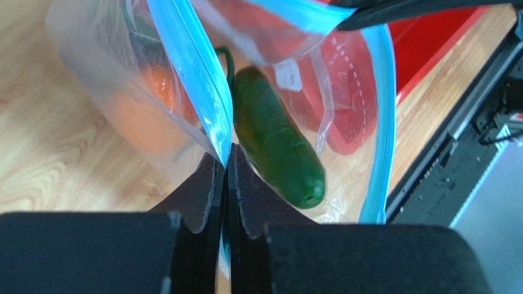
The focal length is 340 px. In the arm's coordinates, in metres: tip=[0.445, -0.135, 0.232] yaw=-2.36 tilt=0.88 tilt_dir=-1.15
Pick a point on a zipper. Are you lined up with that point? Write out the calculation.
Zipper: at (192, 53)
Spot straight below the gripper: (145, 115)
Gap right in the picture ≈ -0.023 m (as if seen from straight overhead; perspective puts the point's pixel right of the landing spot)
Gap up in the picture ≈ 0.040 m
Picture right, in the arm's axes = (cos(yaw), sin(yaw)) = (cos(-2.36), sin(-2.36)) = (-0.710, -0.704)
Picture up, in the arm's axes = (-sin(yaw), cos(yaw)) = (0.704, -0.710)
Move = gap right * picture right + gap up * picture up = -0.023 * (-0.710, -0.704) + 0.040 * (0.704, -0.710) = (0.044, -0.012) m
Goal = tip + move = (0.445, -0.135) + (0.044, -0.012) = (0.489, -0.147) m
Distance to move = sqrt(0.044^2 + (-0.012)^2) = 0.046 m
Lined up (within 0.02 m)? 0.046 >= 0.02, so no
